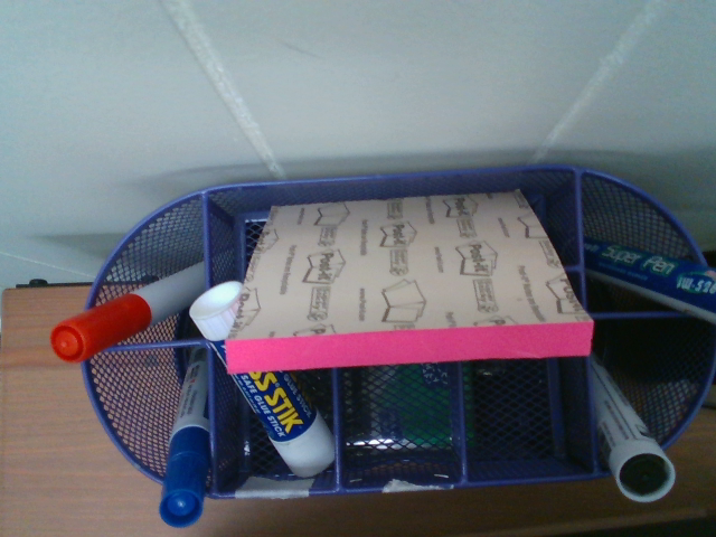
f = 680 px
Pixel (359, 396) has a depth from the camera of twenty-eight centimetres.
From the lens, pixel (508, 377) is about twenty-nine centimetres away.
Looking through the camera, pixel (331, 460) is about twenty-six centimetres away.
Pixel (256, 443) has a depth from the camera of twenty-seven centimetres.
Measured from the camera, pixel (480, 416) is twenty-nine centimetres away.
Pixel (329, 453) is at a depth of twenty-six centimetres.
